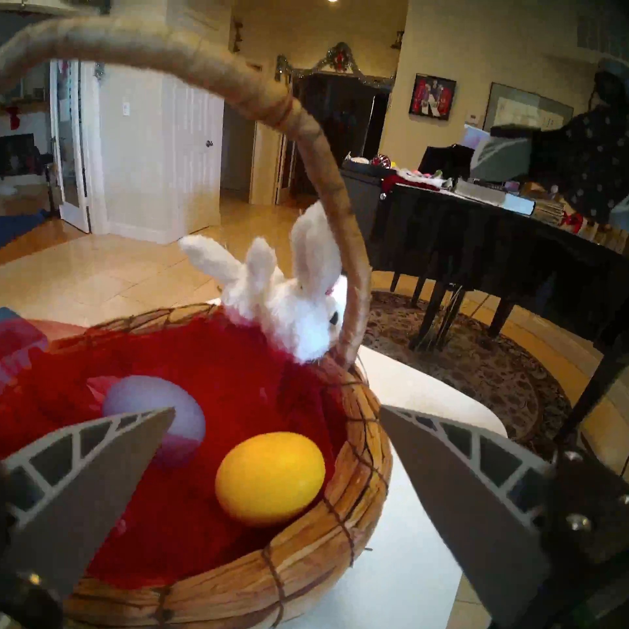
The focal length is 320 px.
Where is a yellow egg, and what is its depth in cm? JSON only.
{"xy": [269, 476], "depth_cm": 13.2}
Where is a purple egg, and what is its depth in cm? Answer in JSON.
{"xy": [138, 394], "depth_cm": 14.4}
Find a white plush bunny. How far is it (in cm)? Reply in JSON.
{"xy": [298, 311], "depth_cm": 20.4}
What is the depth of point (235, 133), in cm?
414.8
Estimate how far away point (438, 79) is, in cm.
219.7
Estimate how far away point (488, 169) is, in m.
0.178
